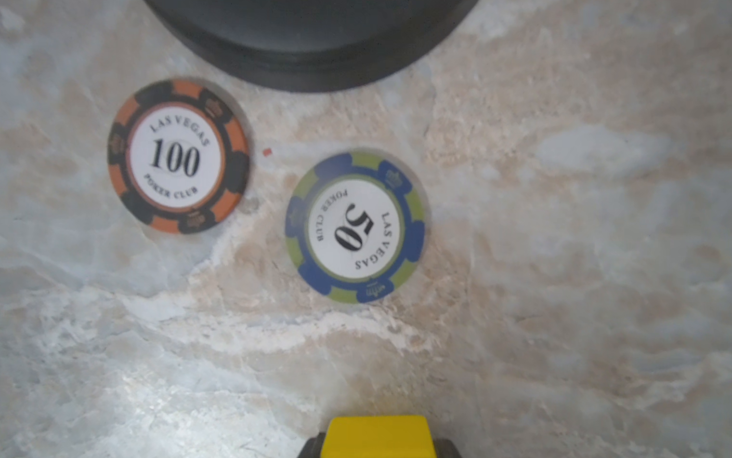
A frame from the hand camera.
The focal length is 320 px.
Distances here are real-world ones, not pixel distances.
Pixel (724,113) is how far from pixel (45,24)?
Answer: 8.1 inches or so.
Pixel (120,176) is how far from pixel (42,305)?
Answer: 1.9 inches or so.
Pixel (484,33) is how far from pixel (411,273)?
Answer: 2.8 inches or so.
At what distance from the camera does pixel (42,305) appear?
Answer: Estimated at 4.1 inches.
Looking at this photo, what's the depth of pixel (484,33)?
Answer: It's 4.0 inches away.
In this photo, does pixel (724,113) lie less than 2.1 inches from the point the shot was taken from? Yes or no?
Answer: No.
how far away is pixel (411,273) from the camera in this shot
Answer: I'd estimate 3.8 inches.
